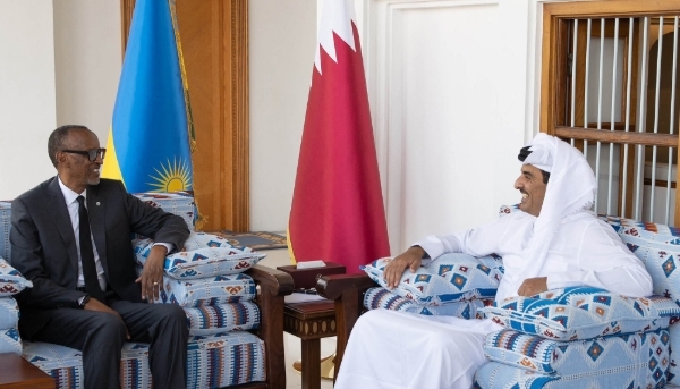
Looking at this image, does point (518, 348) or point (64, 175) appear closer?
point (518, 348)

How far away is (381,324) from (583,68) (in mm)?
1551

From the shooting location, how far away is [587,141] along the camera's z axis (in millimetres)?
4070

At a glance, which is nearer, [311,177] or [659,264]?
[659,264]

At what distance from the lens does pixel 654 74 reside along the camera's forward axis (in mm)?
4691

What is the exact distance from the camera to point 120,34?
7438mm

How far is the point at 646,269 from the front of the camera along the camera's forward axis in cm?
322

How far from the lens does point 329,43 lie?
15.0 ft

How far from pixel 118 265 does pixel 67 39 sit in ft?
13.0

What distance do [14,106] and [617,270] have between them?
16.3 ft

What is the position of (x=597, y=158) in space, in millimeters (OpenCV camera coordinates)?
(1089, -153, 3971)

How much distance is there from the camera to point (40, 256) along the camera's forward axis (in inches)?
138

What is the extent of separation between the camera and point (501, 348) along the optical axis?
2.86 metres

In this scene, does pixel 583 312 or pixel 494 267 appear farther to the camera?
pixel 494 267

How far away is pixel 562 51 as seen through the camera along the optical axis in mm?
4020

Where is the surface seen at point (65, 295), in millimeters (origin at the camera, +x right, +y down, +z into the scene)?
(-1005, 369, 3439)

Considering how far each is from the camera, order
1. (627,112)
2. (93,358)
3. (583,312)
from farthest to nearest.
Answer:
(627,112) → (93,358) → (583,312)

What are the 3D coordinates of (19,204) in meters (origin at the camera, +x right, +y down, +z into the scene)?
(-1.20, 0.04, 3.53)

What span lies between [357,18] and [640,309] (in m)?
2.46

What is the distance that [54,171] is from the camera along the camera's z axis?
6.92m

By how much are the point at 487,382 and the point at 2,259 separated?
1.78 m

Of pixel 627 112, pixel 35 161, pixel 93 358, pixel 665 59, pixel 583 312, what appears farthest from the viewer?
pixel 35 161

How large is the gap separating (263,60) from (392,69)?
11.8 feet
